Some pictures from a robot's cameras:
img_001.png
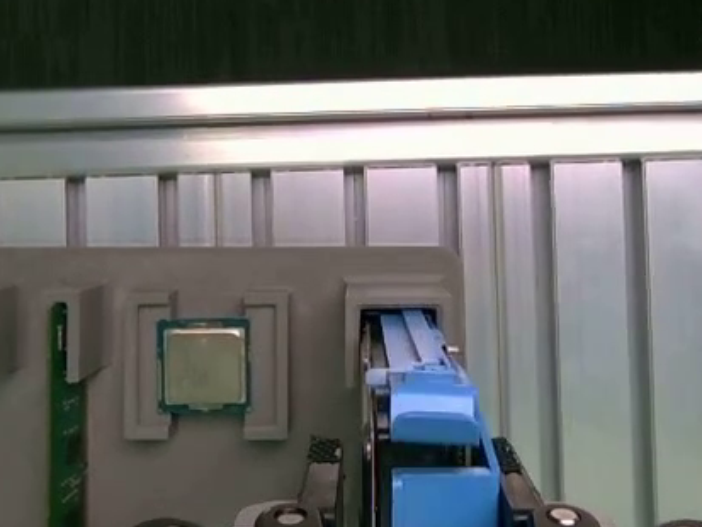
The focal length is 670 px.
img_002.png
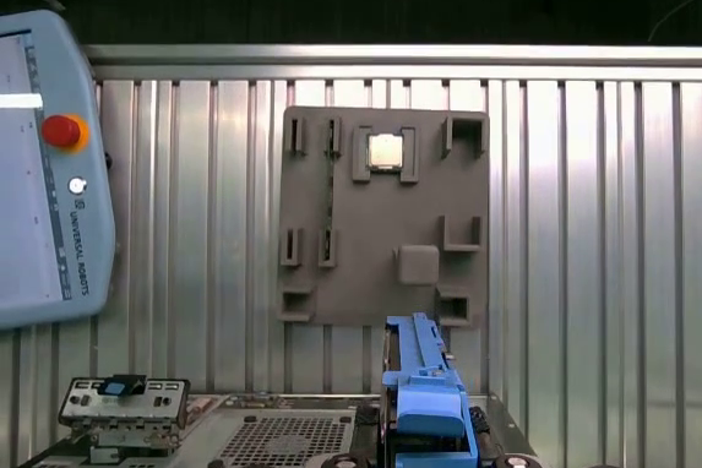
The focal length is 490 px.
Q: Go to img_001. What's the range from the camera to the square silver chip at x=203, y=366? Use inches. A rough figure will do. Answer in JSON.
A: {"estimate_in": 10}
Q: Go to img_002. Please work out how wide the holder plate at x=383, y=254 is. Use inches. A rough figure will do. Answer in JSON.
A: {"estimate_in": 8}
